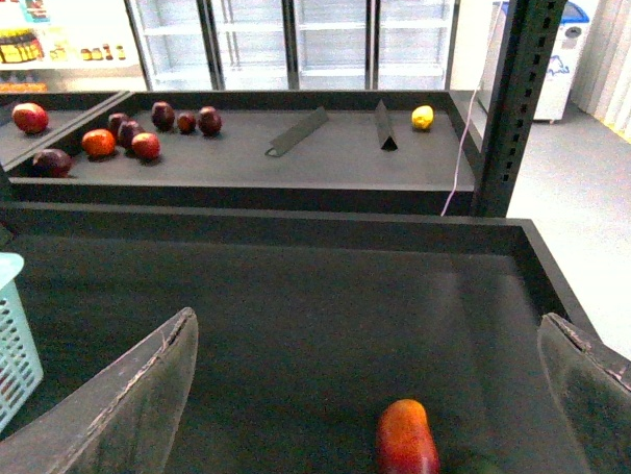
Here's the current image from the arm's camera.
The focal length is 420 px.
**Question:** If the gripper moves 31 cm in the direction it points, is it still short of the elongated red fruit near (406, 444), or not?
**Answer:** no

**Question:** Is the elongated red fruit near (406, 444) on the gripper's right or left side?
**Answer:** right

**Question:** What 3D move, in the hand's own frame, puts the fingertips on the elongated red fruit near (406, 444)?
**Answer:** right by 7.0 cm, down by 34.9 cm and forward by 19.5 cm

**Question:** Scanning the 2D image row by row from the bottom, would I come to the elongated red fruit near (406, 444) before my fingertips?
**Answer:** yes

